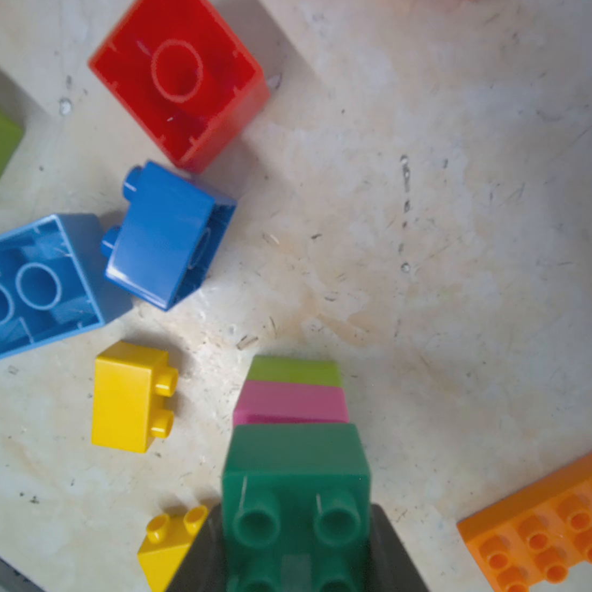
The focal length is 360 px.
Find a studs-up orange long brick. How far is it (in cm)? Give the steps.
Location: (559, 525)
Opposite edges: (534, 483), (575, 564)
Size in the image = √((575 − 534)² + (564 − 483)²) = 91 px
Actual size ≈ 3.3 cm
Distance = focal length × actual size / size in the image = 360 × 3.3 / 91 = 13.1 cm
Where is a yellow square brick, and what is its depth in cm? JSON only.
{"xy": [136, 379], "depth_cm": 12.0}
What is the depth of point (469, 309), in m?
0.126
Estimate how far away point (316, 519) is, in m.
0.069
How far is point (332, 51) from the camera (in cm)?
10.8
